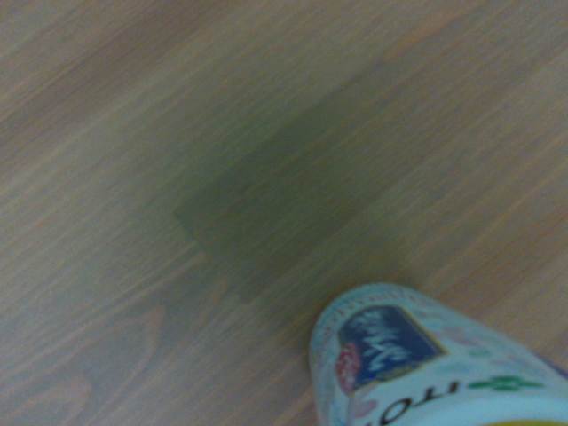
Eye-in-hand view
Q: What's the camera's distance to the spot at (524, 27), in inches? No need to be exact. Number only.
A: 9
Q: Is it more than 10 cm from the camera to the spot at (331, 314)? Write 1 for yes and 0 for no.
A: 1
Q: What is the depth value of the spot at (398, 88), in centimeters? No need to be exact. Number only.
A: 22
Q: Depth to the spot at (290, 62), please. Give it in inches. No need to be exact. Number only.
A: 9
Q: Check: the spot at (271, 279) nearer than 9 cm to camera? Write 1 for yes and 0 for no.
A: 0
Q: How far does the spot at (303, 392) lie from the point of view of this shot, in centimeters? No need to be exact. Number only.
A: 21
